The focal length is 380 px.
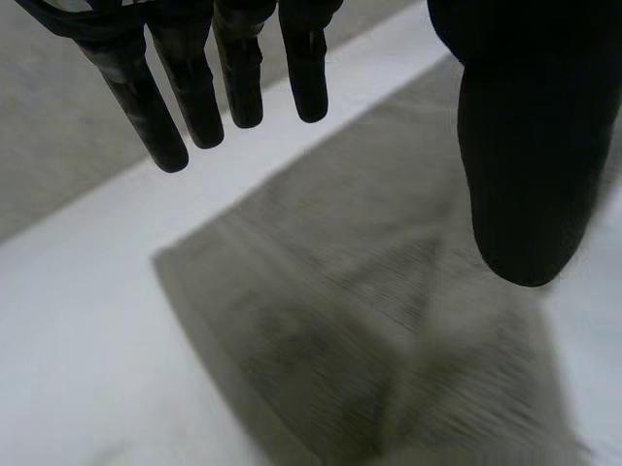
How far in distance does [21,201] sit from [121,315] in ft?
1.26

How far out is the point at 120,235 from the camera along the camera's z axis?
53.7cm

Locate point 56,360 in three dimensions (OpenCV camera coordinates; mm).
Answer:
(-266, 130, 394)

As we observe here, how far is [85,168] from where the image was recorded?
0.67 m

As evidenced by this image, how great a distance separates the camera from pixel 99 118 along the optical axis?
2.134 ft

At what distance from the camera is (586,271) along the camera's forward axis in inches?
12.47

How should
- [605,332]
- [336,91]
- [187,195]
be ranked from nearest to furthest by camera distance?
[605,332] < [187,195] < [336,91]

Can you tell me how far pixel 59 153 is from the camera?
64.0cm

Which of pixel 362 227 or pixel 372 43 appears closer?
pixel 362 227

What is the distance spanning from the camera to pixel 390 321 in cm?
33.6

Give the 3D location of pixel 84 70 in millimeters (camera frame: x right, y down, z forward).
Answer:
(-370, -270, 615)

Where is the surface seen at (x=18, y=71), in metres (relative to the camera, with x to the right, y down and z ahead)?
(-0.445, -0.251, 0.575)

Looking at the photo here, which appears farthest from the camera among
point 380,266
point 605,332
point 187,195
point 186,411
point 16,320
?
point 187,195

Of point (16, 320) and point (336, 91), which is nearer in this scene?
point (16, 320)

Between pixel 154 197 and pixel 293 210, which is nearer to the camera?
pixel 293 210

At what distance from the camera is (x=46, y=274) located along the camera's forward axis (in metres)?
0.51

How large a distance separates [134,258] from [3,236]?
337mm

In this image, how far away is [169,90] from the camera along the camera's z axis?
0.68 metres

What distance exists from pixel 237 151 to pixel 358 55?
12.50 inches

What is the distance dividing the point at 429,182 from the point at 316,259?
163 millimetres

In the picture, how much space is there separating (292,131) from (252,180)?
11.9 cm

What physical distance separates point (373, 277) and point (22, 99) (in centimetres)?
61.0

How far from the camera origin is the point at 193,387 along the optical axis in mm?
342
